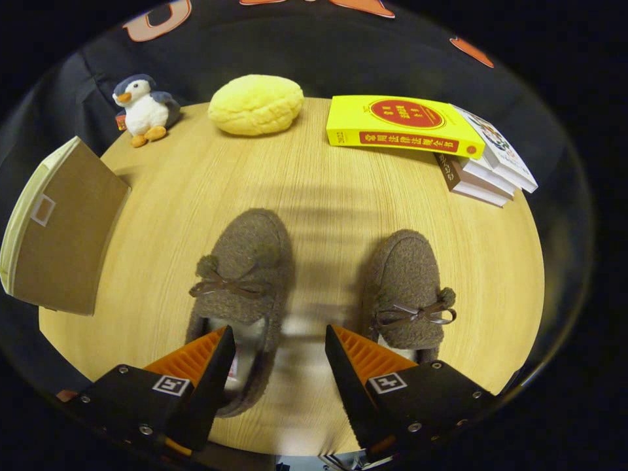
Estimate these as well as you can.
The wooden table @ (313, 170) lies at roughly 12.1 in from the camera.
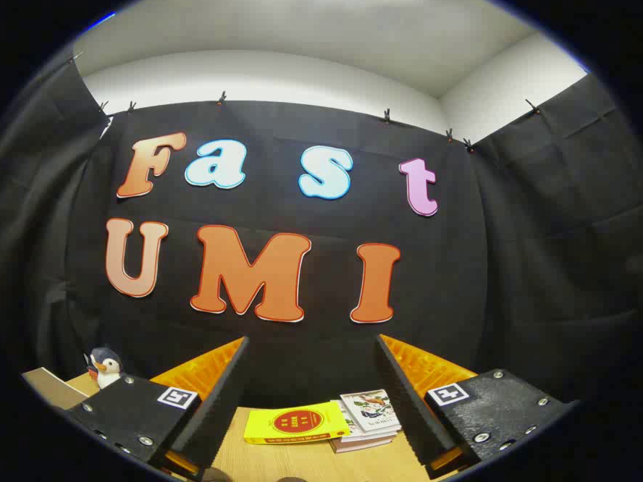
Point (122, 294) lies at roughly 24.9 in from the camera.
